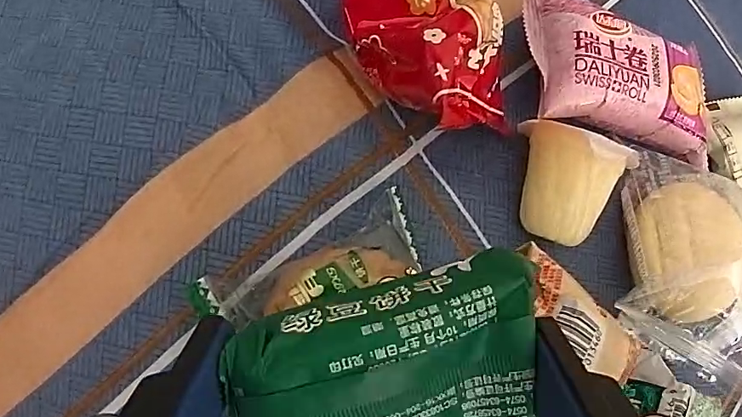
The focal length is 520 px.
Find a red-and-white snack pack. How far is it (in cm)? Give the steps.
Pixel: (425, 22)
Endpoints: (345, 16), (500, 11)
Span in the image = sqrt((500 - 345)^2 + (16 - 11)^2) = 155 px
Physical span ≈ 4.9 cm
Distance = focal length * physical span / span in the image = 520 * 4.9 / 155 = 16.4 cm
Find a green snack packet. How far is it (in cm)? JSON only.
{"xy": [392, 379], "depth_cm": 10.5}
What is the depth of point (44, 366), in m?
0.132
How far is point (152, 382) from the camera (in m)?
0.084
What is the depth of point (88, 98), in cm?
15.8
